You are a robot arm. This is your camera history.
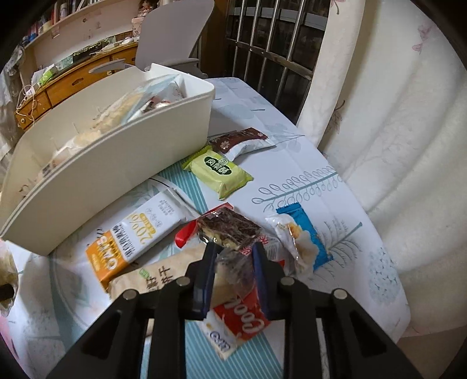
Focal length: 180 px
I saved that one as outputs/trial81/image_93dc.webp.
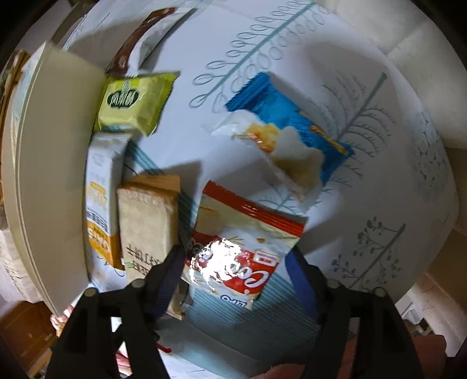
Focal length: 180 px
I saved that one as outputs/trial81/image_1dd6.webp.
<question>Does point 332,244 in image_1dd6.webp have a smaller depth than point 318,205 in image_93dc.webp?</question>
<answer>Yep</answer>
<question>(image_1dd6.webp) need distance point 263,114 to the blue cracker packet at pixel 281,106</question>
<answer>Approximately 0.012m</answer>
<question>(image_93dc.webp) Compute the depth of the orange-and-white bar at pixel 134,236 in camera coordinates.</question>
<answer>Approximately 0.149m</answer>
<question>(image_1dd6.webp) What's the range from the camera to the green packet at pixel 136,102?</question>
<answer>Approximately 0.110m</answer>
